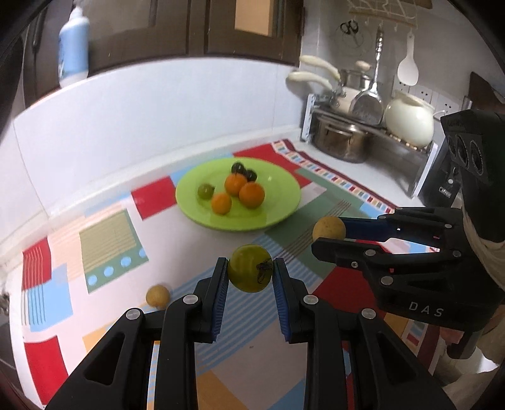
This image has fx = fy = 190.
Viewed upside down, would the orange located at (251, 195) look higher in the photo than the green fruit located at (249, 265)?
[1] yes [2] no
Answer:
2
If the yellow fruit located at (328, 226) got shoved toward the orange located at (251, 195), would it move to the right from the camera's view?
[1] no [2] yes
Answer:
1
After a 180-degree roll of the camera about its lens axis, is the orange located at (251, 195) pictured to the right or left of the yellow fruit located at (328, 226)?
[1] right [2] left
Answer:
1
